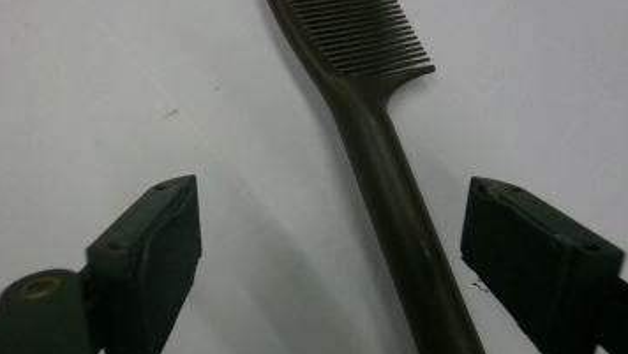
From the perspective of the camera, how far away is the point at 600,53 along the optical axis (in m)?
0.169

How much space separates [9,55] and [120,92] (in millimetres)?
44

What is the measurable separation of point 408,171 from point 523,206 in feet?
0.177

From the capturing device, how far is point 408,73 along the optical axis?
0.147 m

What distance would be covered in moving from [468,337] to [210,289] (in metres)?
0.084

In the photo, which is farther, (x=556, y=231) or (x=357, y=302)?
(x=357, y=302)

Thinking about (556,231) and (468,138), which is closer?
(556,231)

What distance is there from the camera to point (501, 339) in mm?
135

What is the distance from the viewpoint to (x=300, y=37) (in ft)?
0.477

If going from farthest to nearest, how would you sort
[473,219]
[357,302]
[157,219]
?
[357,302], [473,219], [157,219]

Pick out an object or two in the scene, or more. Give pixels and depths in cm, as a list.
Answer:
- dark comb (385,178): 13.0 cm

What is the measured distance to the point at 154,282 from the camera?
0.067 metres

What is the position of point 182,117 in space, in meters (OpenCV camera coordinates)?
(-0.049, -0.022, 0.140)

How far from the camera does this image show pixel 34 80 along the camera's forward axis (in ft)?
0.450

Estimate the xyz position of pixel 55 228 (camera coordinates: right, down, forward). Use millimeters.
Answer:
(-88, 17, 126)

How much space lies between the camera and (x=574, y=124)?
15.9 centimetres

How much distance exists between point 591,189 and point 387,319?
0.096 meters

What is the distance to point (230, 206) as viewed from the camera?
0.442ft
